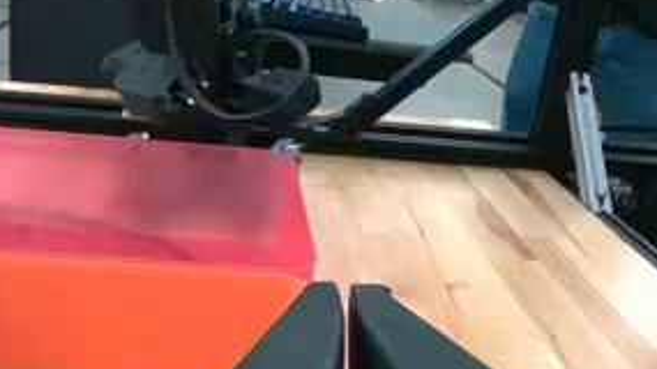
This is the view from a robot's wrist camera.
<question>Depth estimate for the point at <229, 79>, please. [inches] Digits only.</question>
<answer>21.8</answer>
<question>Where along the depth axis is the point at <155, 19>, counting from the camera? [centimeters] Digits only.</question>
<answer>50.5</answer>
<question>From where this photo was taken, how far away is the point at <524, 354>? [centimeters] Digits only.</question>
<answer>45.2</answer>
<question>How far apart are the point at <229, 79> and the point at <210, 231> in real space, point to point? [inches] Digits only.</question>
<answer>4.5</answer>
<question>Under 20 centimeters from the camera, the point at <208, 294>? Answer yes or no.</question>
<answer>No</answer>
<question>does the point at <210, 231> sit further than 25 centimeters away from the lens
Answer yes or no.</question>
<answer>Yes</answer>
